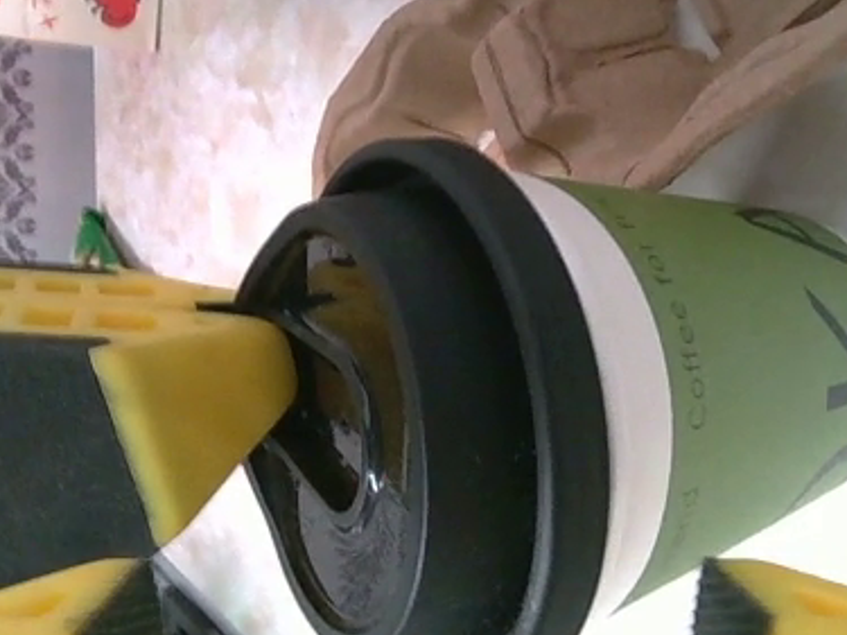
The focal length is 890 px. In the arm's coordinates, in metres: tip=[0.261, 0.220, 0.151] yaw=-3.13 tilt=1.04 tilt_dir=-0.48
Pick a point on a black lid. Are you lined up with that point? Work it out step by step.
Black lid: pixel (432, 482)
Going straight down, the gripper lands at: (595, 556)
Offset right in the picture ≈ -0.012 m
Offset up in the picture ≈ 0.009 m
Picture right, in the arm's axes = (cos(yaw), sin(yaw)) = (cos(-3.13), sin(-3.13)) = (-1.000, -0.012)
Picture up, in the arm's axes = (-sin(yaw), cos(yaw)) = (0.012, -1.000)
Move = offset right × picture right + offset up × picture up = -0.012 × (-1.000, -0.012) + 0.009 × (0.012, -1.000) = (0.012, -0.009) m
Goal = tip + move = (0.261, 0.220) + (0.012, -0.009) = (0.273, 0.211) m
Distance to move = √(0.012² + (-0.009)²) = 0.015 m
Lined up (within 0.02 m)? 0.015 < 0.02, so yes
